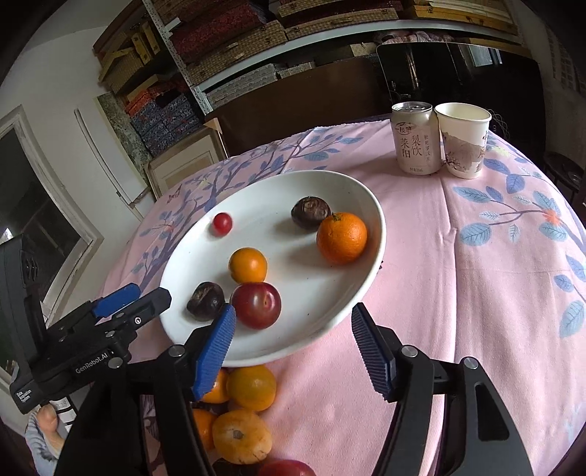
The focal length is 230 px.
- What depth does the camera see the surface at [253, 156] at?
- 19.6 in
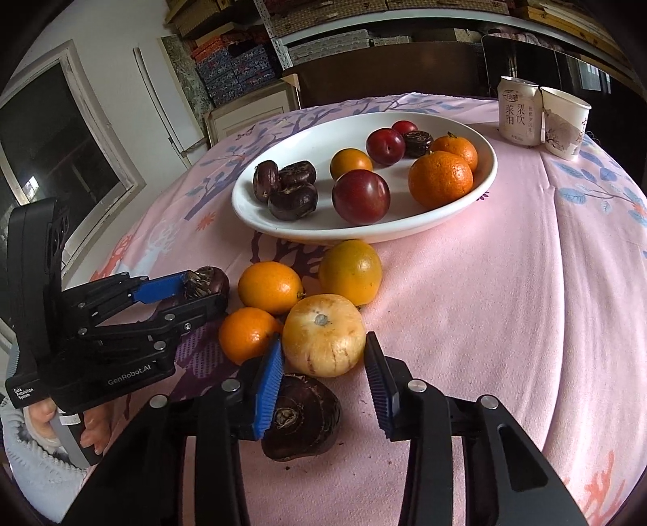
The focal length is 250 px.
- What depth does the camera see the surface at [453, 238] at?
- 6.2 in
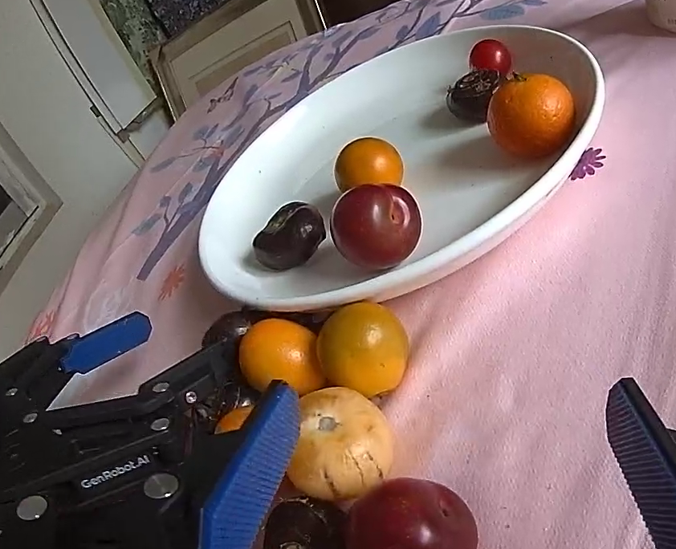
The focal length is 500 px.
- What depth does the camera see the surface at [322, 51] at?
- 22.3 in
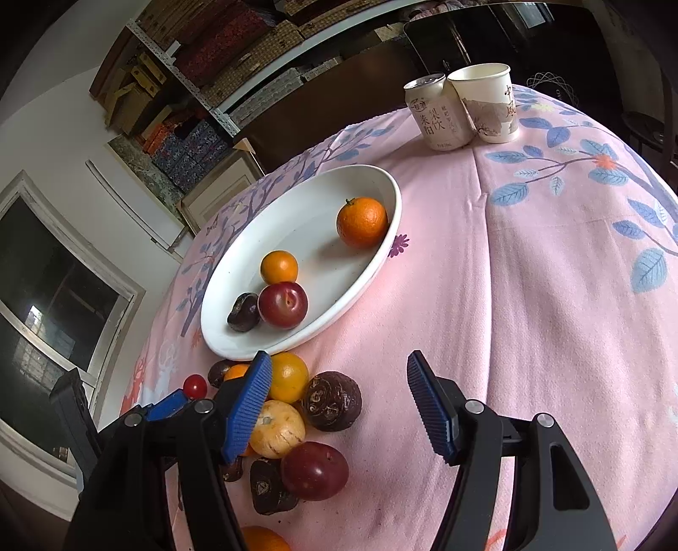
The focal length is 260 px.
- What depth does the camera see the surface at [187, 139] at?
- 43.7 in
